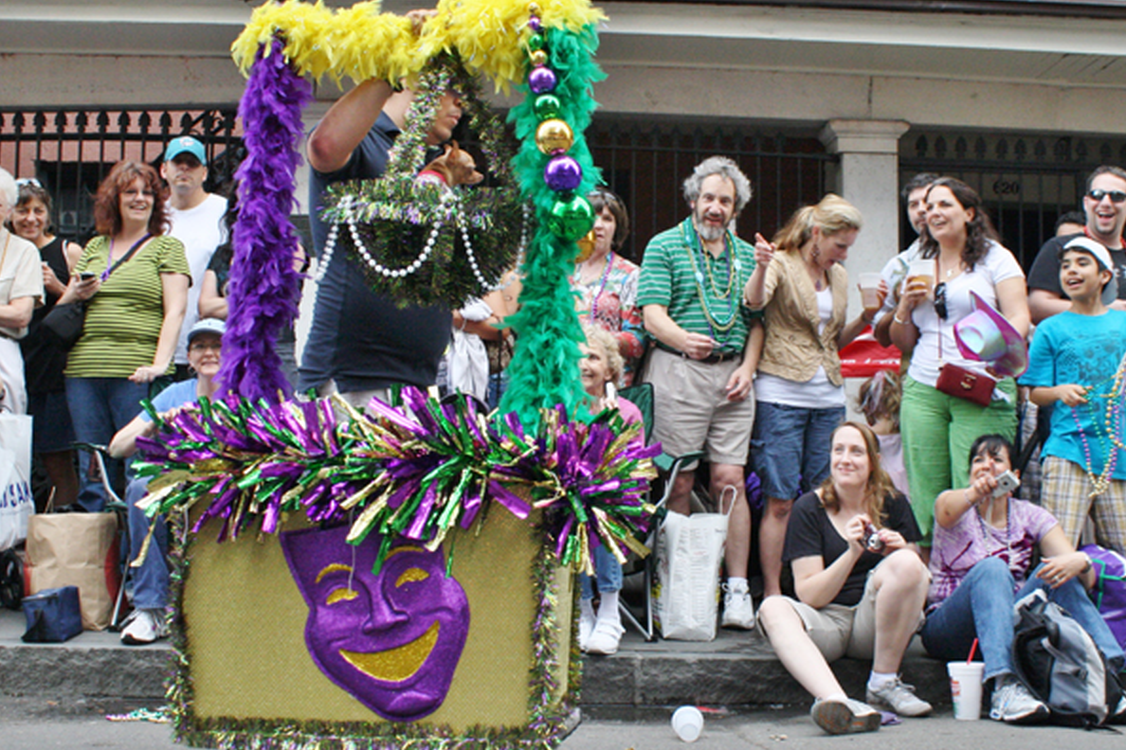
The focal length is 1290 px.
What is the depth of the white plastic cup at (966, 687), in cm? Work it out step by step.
Endpoints: (966, 661), (964, 720)
True span ~ 23.8 cm
Span in pixels = sqrt((966 - 964)**2 + (720 - 661)**2) = 59 px
Depth = focal length * true span / span in pixels = 1290 * 23.8 / 59 = 520.4 cm
